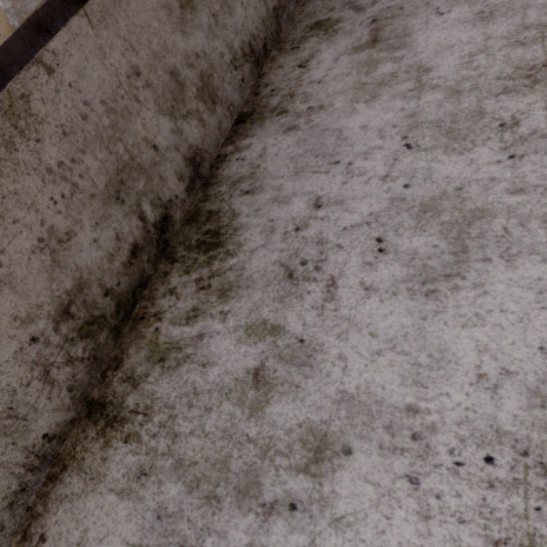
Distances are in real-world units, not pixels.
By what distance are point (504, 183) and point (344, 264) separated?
0.51 m

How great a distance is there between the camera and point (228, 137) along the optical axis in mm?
2099

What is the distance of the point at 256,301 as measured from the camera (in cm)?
143

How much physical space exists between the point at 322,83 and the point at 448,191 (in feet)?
3.11

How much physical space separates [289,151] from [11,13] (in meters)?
3.75

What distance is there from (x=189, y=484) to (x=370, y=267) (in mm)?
784

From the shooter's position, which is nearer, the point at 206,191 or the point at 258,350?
the point at 258,350

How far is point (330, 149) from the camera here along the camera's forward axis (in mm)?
1732

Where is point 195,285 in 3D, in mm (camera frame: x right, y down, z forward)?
(-289, 41, 1592)

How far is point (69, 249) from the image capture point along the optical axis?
1390mm

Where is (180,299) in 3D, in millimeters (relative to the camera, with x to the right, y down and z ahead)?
(-343, 91, 1582)

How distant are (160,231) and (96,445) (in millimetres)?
819

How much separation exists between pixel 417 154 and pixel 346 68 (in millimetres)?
746

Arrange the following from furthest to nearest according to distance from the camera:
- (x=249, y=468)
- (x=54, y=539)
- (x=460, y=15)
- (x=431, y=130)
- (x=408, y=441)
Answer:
1. (x=460, y=15)
2. (x=431, y=130)
3. (x=54, y=539)
4. (x=249, y=468)
5. (x=408, y=441)

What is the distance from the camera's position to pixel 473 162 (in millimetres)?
1418

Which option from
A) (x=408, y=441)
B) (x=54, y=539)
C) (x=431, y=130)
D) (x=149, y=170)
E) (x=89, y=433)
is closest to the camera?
(x=408, y=441)

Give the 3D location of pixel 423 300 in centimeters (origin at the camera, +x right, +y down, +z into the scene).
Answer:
(39, 7, 121)

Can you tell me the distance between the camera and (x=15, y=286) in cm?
124

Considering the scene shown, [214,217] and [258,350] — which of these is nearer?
[258,350]

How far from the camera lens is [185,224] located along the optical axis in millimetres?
1832

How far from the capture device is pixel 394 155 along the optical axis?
1.57 metres

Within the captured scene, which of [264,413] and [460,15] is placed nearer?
[264,413]

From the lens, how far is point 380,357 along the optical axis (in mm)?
1164
